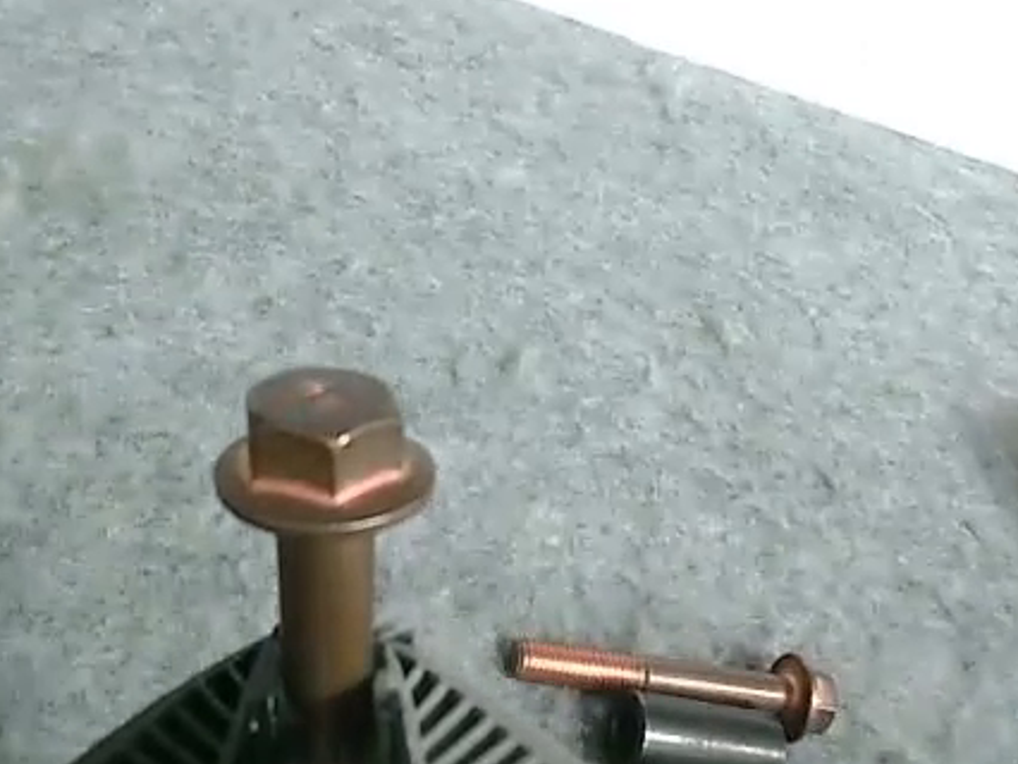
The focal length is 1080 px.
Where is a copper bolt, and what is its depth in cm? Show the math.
Location: (796, 691)
Endpoints: (527, 682), (835, 699)
Size in pixels = sqrt((835 - 527)^2 + (699 - 682)^2) = 308 px
True size: about 6.8 cm
Depth = focal length * true size / size in pixels = 1080 * 6.8 / 308 = 23.8 cm
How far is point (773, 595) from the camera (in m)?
0.275
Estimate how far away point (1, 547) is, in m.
0.222
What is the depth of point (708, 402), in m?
0.313
